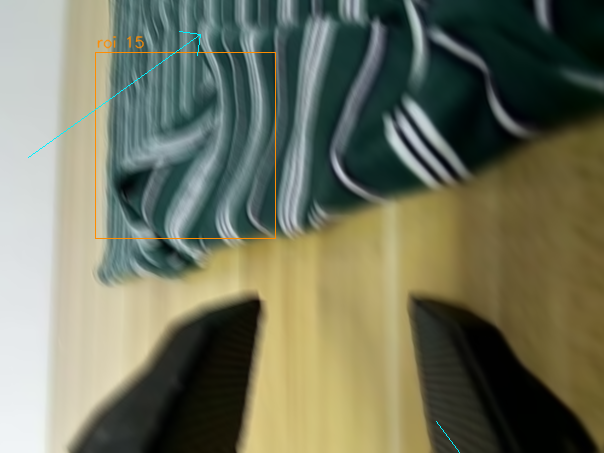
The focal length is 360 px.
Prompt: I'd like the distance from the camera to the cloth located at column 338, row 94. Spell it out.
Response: Twelve centimetres

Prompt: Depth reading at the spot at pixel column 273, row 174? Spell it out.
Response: Fourteen centimetres

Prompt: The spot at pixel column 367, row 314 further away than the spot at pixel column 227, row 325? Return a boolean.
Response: True

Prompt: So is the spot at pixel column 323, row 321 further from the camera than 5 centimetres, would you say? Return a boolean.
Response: True

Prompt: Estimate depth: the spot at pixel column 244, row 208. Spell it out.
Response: Fifteen centimetres

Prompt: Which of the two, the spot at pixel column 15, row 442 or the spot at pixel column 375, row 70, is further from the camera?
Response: The spot at pixel column 15, row 442

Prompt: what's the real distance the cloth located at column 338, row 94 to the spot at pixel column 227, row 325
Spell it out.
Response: Eight centimetres

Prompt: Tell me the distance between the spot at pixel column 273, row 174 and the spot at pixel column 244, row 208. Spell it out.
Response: Two centimetres

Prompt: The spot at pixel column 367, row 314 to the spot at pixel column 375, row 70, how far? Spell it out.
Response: Seven centimetres

